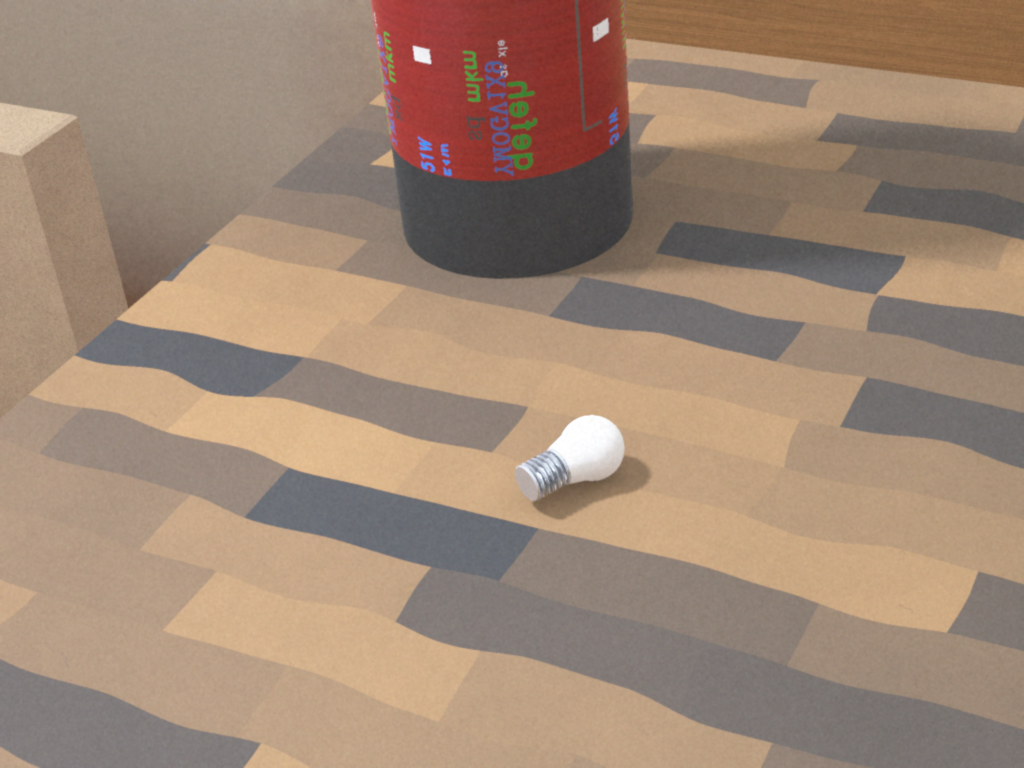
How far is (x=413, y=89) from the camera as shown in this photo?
1.816 feet

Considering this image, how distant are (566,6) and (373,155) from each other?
161mm

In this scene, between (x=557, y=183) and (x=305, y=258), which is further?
(x=305, y=258)

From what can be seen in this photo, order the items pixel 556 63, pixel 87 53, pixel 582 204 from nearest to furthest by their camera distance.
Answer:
pixel 556 63 → pixel 582 204 → pixel 87 53

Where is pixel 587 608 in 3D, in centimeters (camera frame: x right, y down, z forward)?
(2.1, 6.1, 44.3)

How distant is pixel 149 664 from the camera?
440 mm

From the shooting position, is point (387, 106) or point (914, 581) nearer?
point (914, 581)

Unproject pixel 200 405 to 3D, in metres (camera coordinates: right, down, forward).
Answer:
(-0.103, 0.007, 0.536)

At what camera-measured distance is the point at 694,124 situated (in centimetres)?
66.9

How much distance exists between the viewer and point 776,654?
16.67 inches

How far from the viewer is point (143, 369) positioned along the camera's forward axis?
55.6 centimetres

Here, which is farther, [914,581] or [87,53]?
[87,53]

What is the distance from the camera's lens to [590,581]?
452 millimetres

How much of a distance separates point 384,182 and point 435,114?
10.2 cm

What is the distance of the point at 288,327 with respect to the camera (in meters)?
0.570

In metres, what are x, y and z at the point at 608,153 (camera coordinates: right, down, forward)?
(0.034, -0.082, 0.574)

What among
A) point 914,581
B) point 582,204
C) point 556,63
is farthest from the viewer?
point 582,204

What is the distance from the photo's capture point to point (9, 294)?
5.775 feet

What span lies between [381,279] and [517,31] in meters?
0.110

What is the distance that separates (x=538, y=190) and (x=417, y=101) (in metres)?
0.052

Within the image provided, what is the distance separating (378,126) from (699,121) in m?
0.136

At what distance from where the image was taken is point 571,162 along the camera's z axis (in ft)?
1.847

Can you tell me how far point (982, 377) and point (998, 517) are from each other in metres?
0.068
